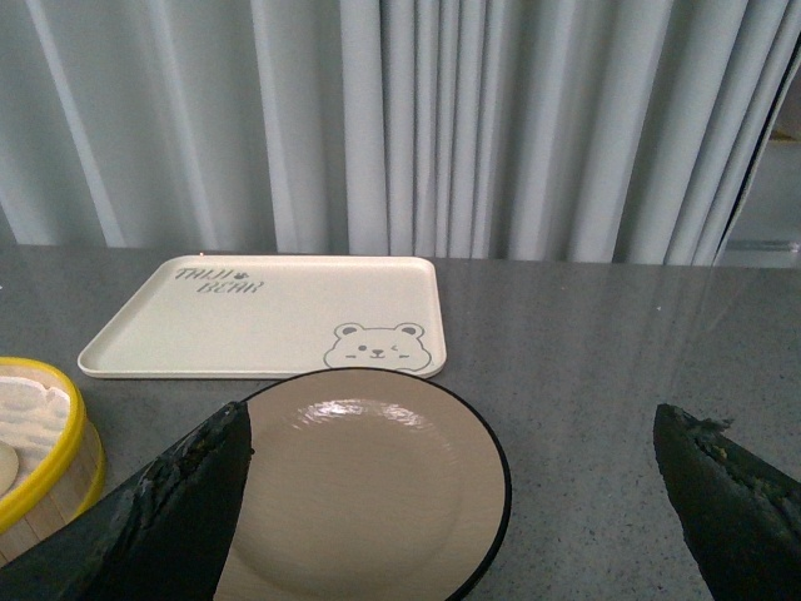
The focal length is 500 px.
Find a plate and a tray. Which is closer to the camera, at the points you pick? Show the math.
Plate: pixel (364, 502), depth: about 35.3 cm
Tray: pixel (252, 319), depth: about 58.8 cm
Compare the depths: 35.3 < 58.8
Closer to the camera: plate
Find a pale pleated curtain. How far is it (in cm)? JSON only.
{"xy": [501, 125], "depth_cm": 65.4}
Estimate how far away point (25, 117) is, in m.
0.68
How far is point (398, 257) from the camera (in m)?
0.75
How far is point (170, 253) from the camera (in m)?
0.76
